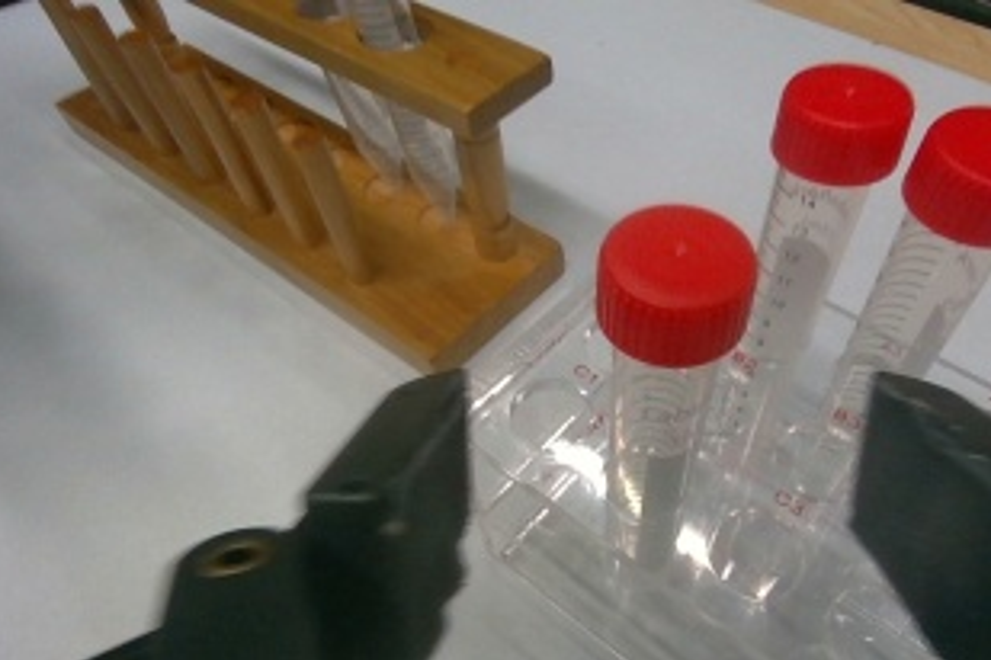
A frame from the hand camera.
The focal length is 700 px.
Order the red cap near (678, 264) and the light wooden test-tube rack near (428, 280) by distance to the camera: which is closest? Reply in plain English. The red cap is closest.
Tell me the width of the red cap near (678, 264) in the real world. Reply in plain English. Roughly 0.019 m.
